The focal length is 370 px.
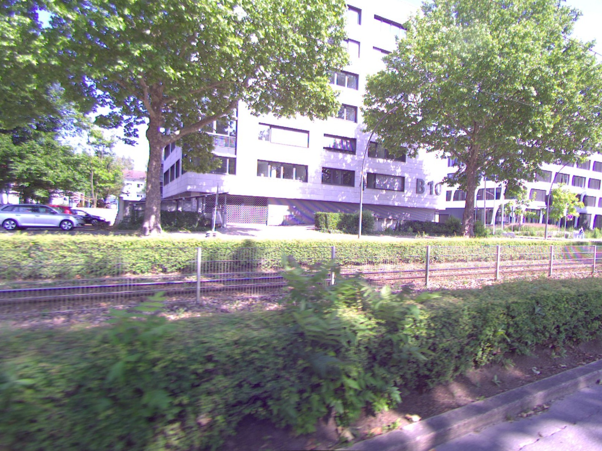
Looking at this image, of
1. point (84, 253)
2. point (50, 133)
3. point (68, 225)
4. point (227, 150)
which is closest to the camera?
point (84, 253)

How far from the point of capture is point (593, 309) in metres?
4.14

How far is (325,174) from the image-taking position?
4182cm

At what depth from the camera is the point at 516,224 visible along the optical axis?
5541cm

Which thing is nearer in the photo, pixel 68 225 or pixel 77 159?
pixel 68 225

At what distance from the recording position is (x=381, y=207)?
41598mm

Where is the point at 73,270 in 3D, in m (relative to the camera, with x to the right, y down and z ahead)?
(-4.72, 0.91, 8.05)

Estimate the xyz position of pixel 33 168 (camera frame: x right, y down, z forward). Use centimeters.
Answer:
(-2404, -490, 3514)

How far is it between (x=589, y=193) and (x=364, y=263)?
84.5 m

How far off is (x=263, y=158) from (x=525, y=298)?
3260 centimetres

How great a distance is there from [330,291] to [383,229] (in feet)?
97.7

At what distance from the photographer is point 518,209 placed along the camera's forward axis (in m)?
57.3

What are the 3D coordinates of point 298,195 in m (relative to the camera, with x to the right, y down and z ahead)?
(-0.21, -2.77, 36.54)

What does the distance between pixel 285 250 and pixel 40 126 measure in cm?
3763

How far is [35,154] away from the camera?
118 feet

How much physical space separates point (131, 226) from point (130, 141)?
504cm

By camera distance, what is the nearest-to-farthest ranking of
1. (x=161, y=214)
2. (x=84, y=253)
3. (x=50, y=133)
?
(x=84, y=253) < (x=161, y=214) < (x=50, y=133)

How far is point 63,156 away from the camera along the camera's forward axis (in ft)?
124

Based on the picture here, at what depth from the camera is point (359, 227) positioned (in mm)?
30134

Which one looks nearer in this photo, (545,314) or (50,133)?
(545,314)

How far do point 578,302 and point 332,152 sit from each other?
1377 inches

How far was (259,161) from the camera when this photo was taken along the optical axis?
36.7 metres

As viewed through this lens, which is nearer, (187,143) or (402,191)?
(187,143)
